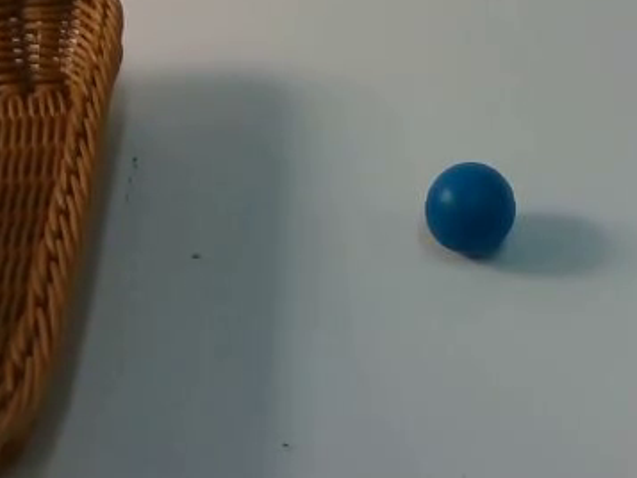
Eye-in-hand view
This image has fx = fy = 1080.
<question>How far does the ball at (470,207) sit from the point at (70,220)?</question>
<answer>7.0 in</answer>
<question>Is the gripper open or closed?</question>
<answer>Can't tell, no gripper is visible.</answer>
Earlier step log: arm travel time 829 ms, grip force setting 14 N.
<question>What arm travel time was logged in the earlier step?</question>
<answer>The logged arm travel time was 829 ms.</answer>
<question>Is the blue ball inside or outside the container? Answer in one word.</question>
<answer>Outside</answer>
<question>Tell me the distance from the viewpoint to the point at (573,184).</question>
<answer>21.4 in</answer>
<question>In this photo, does the ball at (470,207) lie less than 10 in from the point the shot was taken from?</question>
<answer>Nope</answer>
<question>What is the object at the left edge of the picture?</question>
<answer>It is a brown woven wicker basket, only partly in view.</answer>
